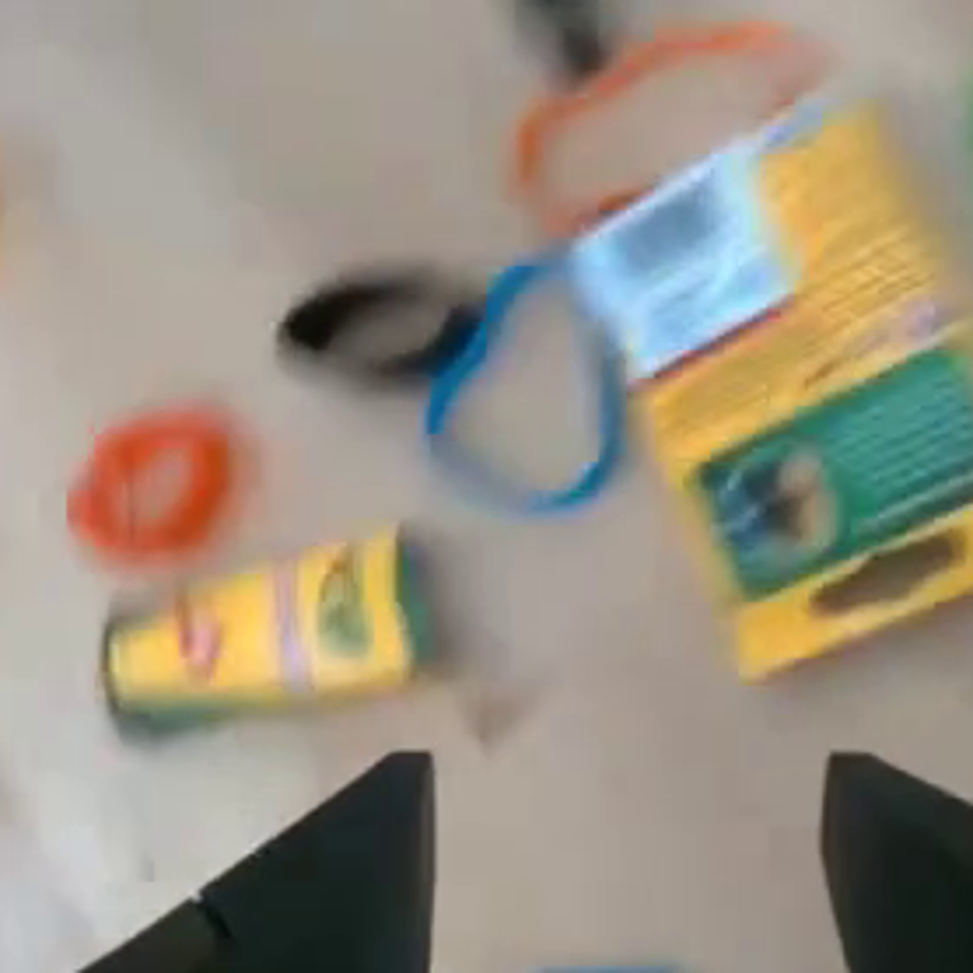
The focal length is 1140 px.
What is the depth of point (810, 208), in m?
0.244
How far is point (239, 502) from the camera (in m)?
0.324
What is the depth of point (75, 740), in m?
0.348
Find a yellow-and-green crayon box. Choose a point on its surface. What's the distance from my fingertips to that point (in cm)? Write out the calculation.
Where the fingertips would meet: at (648, 805), depth ~ 10.9 cm
Yellow-and-green crayon box: at (299, 631), depth ~ 29.2 cm
Forward = object depth - fingertip depth = 29.2 - 10.9 = 18.3 cm
Right of the fingertips ~ -7.2 cm
Down from the fingertips ~ -1.3 cm
Straight-line distance = sqrt(forward**2 + right**2 + down**2) = sqrt(18.3**2 + (-7.2)**2 + (-1.3)**2) = 19.7 cm
